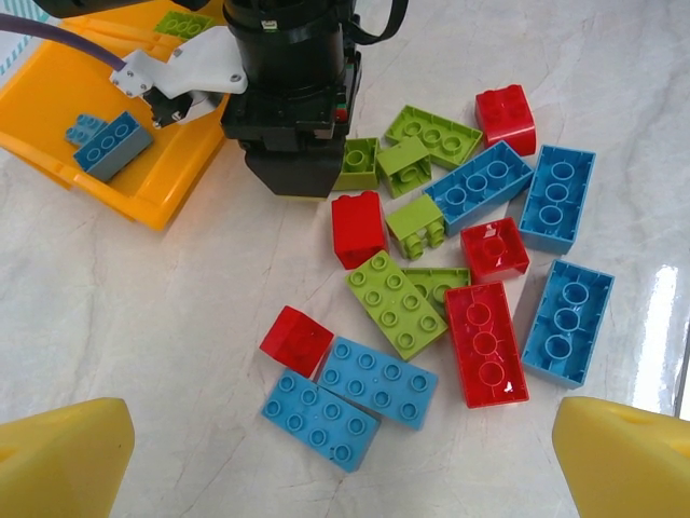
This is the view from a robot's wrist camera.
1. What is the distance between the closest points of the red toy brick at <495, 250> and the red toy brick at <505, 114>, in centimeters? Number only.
6.0
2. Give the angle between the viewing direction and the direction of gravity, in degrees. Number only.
27
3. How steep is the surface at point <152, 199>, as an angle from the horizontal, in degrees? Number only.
48
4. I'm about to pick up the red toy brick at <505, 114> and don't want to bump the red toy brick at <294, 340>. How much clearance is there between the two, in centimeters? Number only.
16.4
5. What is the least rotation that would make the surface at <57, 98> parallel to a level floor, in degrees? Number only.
88
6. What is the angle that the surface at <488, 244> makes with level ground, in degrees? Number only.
5
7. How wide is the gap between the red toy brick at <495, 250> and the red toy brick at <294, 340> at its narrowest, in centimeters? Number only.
9.1
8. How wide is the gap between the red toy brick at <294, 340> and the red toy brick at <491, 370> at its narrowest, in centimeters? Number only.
7.1
